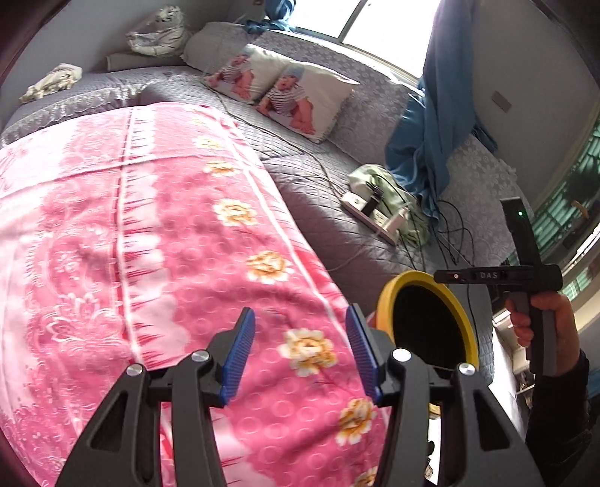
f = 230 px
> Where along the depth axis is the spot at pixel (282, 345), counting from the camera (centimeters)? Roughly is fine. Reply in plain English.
From the viewpoint of this photo, the spot at pixel (282, 345) is 19 cm away.
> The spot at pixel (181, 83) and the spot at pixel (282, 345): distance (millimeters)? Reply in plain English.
The distance separating the spot at pixel (181, 83) and the spot at pixel (282, 345) is roughly 1410 mm.
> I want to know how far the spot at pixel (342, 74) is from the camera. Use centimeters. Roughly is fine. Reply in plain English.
The depth of the spot at pixel (342, 74) is 90 cm.
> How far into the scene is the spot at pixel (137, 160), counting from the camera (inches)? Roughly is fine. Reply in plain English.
From the viewpoint of this photo, the spot at pixel (137, 160) is 10 in away.
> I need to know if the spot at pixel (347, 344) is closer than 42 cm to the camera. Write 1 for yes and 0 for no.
1
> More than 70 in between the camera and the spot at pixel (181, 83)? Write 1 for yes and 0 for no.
0
